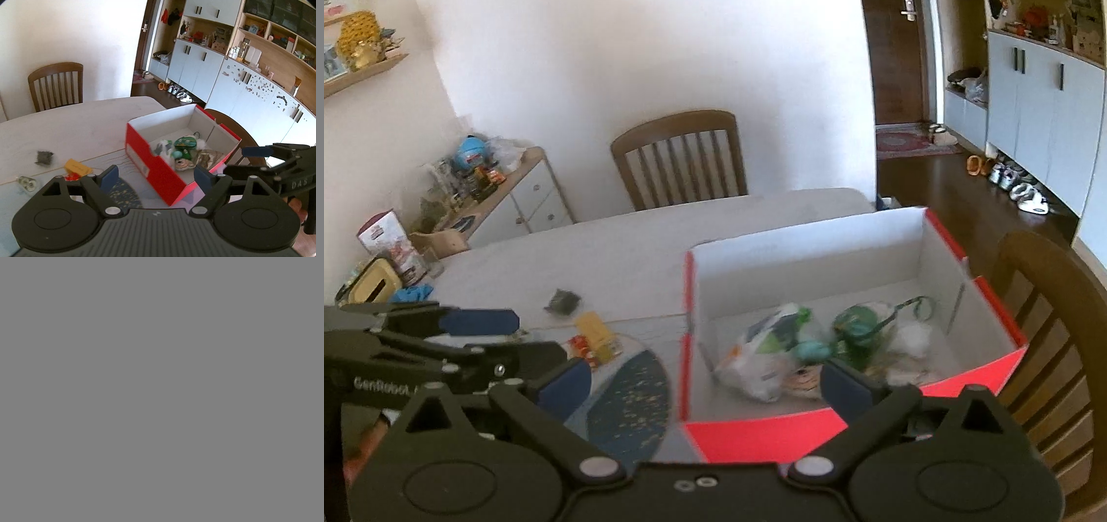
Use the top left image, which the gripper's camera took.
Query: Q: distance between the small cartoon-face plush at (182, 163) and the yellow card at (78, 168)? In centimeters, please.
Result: About 26.9 centimeters, straight-line.
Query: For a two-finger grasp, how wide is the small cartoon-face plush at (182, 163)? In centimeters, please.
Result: Probably around 3.4 centimeters.
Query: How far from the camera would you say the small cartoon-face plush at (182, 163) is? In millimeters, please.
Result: The small cartoon-face plush at (182, 163) sits about 388 millimeters away.
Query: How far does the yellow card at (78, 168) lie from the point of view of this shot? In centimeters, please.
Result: Its depth is about 31.1 centimeters.
